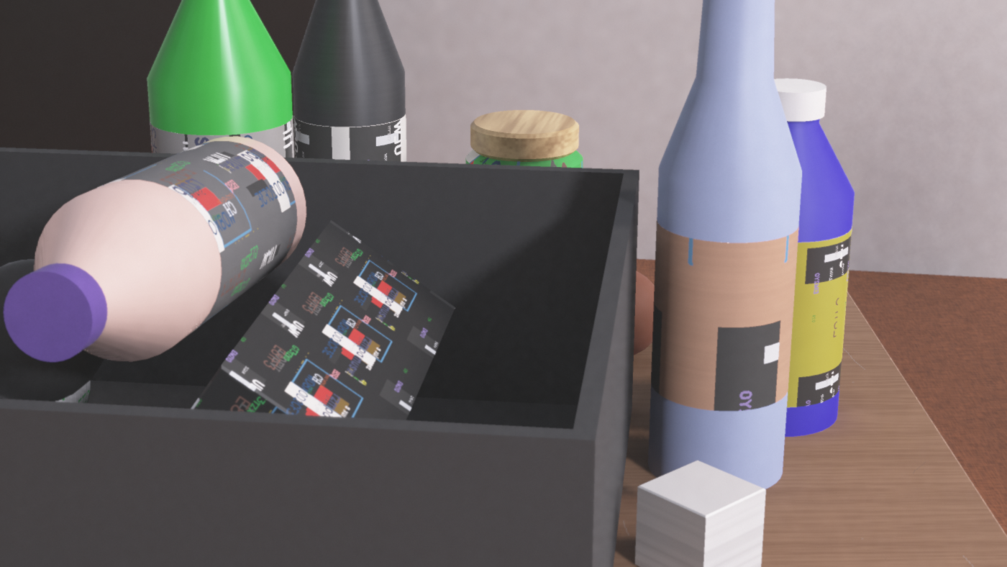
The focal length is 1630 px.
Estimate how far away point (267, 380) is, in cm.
55.6
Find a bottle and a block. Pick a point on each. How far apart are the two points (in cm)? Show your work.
Bottle: at (157, 252), depth: about 56.3 cm
Block: at (699, 519), depth: about 61.4 cm
Gap across the image: about 21.8 cm
Depth gap = 61.4 - 56.3 = 5.1 cm
Total distance = sqrt(gap across the image^2 + depth gap^2) = sqrt(21.8^2 + 5.1^2) = 22.4 cm
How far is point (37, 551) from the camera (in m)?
0.508
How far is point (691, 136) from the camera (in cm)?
66.8
